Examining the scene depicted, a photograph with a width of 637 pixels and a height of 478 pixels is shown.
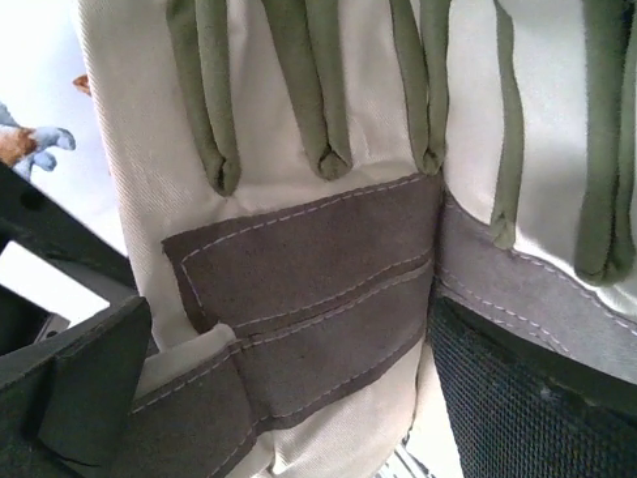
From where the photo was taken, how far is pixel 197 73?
5.31 inches

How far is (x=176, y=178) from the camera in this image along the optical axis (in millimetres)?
138

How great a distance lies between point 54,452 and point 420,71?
0.147m

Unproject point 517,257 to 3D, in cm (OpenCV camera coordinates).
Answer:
(6.8, 0.6, 17.8)

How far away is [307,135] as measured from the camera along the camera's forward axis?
0.517ft

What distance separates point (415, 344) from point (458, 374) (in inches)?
3.57

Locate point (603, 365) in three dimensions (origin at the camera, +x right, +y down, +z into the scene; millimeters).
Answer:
(89, 39, 161)

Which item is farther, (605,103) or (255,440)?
(255,440)

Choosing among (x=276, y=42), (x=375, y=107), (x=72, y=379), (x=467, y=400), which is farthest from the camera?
(x=375, y=107)

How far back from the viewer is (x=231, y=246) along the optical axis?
0.494ft

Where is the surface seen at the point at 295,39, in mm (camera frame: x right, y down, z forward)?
(-7, -57, 147)

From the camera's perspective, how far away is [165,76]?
131 mm

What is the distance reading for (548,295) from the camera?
0.567 ft

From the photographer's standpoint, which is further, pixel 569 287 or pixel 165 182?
pixel 569 287

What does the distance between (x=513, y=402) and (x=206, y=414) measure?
0.284ft

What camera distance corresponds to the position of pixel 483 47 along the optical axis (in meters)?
0.146

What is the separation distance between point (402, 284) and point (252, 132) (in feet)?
0.274

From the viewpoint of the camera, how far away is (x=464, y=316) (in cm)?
12.4

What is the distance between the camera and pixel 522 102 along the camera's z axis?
141mm

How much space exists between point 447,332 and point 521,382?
1.70 inches

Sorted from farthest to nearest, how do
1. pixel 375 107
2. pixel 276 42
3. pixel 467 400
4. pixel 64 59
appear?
1. pixel 64 59
2. pixel 375 107
3. pixel 276 42
4. pixel 467 400

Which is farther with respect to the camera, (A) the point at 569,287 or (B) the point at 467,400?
(A) the point at 569,287

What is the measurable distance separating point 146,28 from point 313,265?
0.085 m
